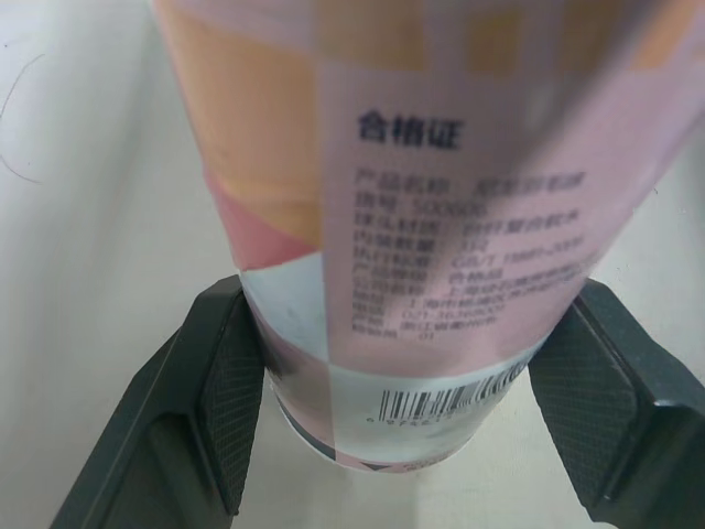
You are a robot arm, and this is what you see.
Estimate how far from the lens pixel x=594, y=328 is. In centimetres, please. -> approx. 6.4 centimetres
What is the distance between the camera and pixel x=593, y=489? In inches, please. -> approx. 2.5 inches
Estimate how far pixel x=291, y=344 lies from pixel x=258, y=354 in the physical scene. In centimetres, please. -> approx. 1.8 centimetres
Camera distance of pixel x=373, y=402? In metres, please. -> approx. 0.064 metres
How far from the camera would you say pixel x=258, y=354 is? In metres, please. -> approx. 0.078 metres
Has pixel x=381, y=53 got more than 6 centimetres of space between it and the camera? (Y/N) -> N
